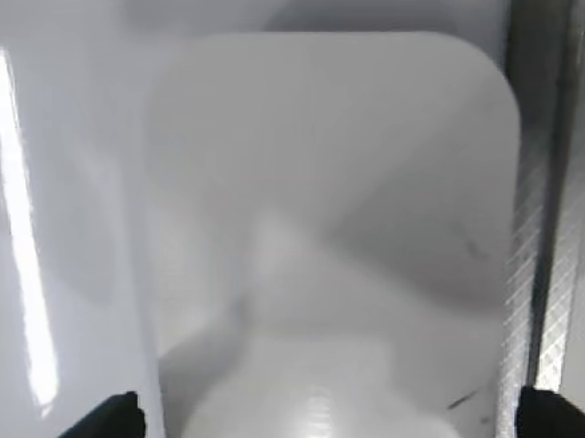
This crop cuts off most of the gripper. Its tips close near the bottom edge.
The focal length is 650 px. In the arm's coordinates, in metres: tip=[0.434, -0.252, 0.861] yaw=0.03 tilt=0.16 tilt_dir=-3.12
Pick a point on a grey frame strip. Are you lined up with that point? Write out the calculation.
Grey frame strip: pixel (525, 281)
Going straight down, the gripper lands at: (326, 433)
Gap right in the picture ≈ 0.038 m
Gap up in the picture ≈ 0.021 m
Picture right, in the arm's axes = (cos(yaw), sin(yaw)) = (cos(0.03), sin(0.03)) = (1.000, 0.030)
Picture up, in the arm's axes = (-sin(yaw), cos(yaw)) = (-0.030, 1.000)
Move = gap right · picture right + gap up · picture up = 0.038 · (1.000, 0.030) + 0.021 · (-0.030, 1.000) = (0.037, 0.022) m
Target = tip + move = (0.434, -0.252) + (0.037, 0.022) = (0.471, -0.230) m
Distance to move = √(0.037² + 0.022²) = 0.043 m
Lined up (within 0.02 m)? 0.043 ≥ 0.02, so no
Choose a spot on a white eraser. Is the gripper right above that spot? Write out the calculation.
White eraser: pixel (330, 335)
Going straight down, the gripper lands at: (326, 433)
Gap right in the picture ≈ 0.002 m
Gap up in the picture ≈ 0.021 m
Picture right, in the arm's axes = (cos(yaw), sin(yaw)) = (cos(0.03), sin(0.03)) = (1.000, 0.030)
Picture up, in the arm's axes = (-sin(yaw), cos(yaw)) = (-0.030, 1.000)
Move = gap right · picture right + gap up · picture up = 0.002 · (1.000, 0.030) + 0.021 · (-0.030, 1.000) = (0.001, 0.021) m
Target = tip + move = (0.434, -0.252) + (0.001, 0.021) = (0.435, -0.231) m
Distance to move = √(0.001² + 0.021²) = 0.021 m
Lined up (within 0.02 m)? 0.021 ≥ 0.02, so no
